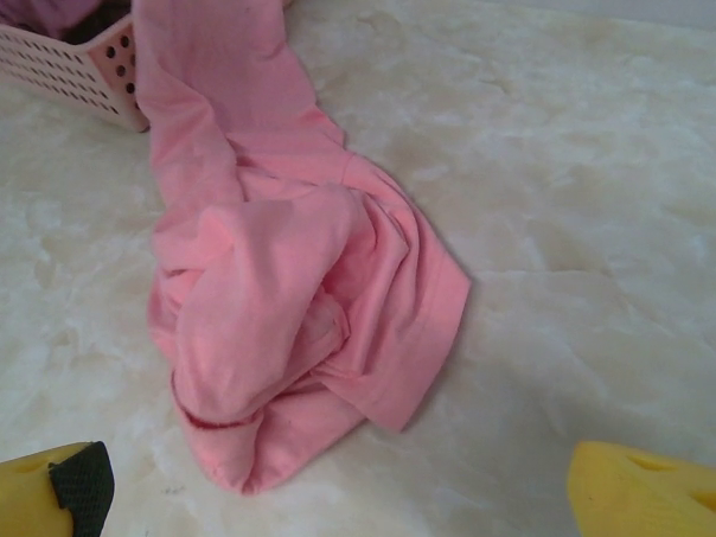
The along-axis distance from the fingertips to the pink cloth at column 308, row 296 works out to 12 cm.
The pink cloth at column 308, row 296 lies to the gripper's left.
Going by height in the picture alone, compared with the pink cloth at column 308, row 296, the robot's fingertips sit lower.
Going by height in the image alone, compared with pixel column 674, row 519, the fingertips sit higher.
